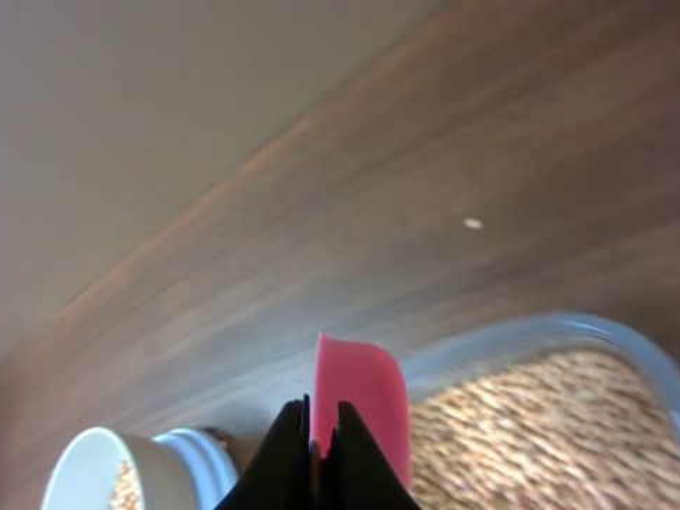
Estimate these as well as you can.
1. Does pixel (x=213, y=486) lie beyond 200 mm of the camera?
yep
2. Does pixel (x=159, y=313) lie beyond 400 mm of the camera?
yep
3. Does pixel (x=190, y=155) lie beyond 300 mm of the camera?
yep
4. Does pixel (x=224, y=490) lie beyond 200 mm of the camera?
yep
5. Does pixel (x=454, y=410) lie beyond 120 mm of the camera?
yep
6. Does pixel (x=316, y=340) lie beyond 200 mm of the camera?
yep
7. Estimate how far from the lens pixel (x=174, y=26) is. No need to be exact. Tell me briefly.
354 mm.
